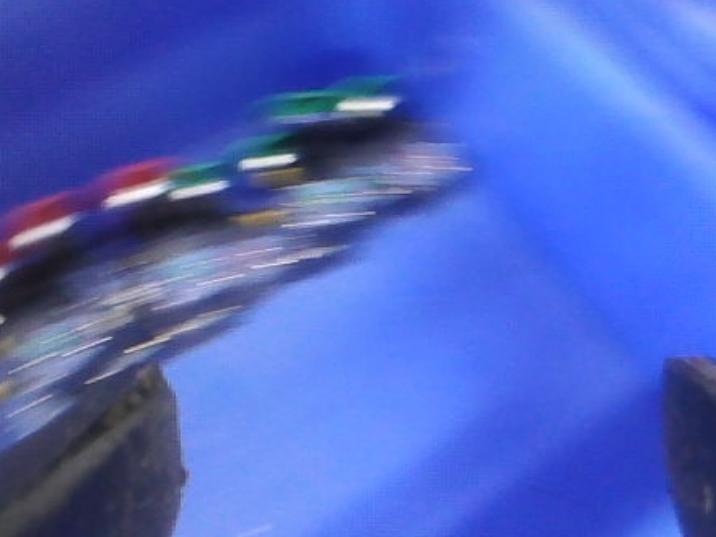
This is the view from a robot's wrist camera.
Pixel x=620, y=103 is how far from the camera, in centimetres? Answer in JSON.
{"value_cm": 29.4}
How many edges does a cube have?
Twelve edges
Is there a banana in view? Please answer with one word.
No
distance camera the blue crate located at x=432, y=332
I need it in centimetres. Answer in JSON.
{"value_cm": 43.0}
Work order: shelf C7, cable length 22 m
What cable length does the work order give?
The work order gives a cable length of 22 m.
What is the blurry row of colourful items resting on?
The blurry row of colourful items is resting on a smooth blue surface.
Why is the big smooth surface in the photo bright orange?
The big smooth surface is actually blue, not orange.
